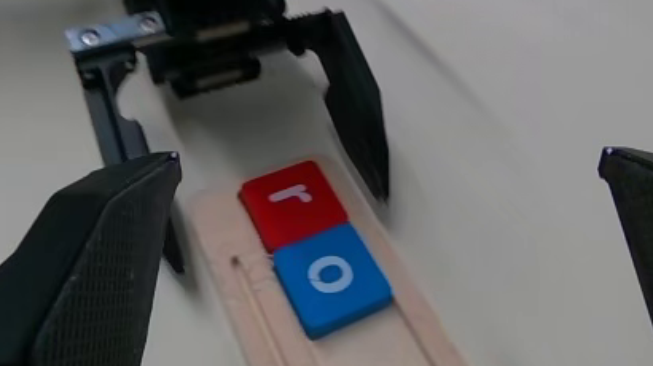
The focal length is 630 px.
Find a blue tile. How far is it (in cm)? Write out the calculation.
Pixel: (328, 272)
Endpoints: (311, 235), (353, 321)
Apparent size = √((353 − 311)² + (321 − 235)²) = 96 px
Physical size ≈ 3.1 cm
Distance from the camera = focal length × physical size ÷ apparent size = 630 × 3.1 ÷ 96 = 20.3 cm
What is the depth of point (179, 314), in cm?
20.0
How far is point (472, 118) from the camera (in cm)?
27.6
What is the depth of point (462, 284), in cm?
21.7
